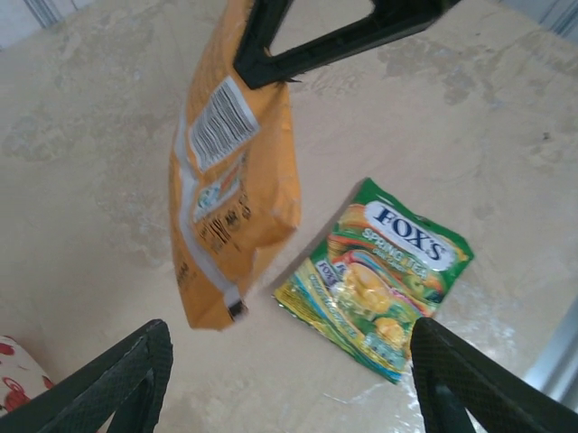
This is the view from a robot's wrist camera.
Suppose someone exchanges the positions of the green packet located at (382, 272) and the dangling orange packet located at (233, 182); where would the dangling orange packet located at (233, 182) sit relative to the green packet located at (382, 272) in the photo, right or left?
right
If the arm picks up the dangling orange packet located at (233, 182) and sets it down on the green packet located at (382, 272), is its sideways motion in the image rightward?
yes
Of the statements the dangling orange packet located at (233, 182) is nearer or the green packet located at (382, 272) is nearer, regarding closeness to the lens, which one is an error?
the green packet is nearer
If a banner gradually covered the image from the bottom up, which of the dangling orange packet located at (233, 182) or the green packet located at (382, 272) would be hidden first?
the green packet
